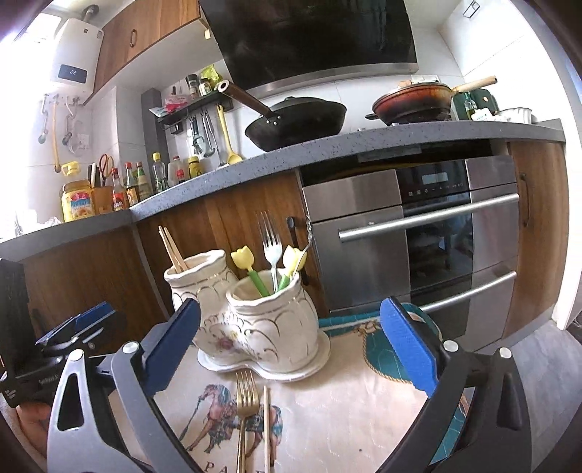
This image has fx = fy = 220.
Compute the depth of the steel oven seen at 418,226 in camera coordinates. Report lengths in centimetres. 38.2
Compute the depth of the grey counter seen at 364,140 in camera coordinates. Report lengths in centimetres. 37.5
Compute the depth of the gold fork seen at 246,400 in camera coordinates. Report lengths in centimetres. 19.9
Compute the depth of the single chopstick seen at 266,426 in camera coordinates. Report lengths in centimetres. 15.8
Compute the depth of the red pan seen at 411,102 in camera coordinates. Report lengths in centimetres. 51.8
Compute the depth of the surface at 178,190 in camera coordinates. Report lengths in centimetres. 45.1
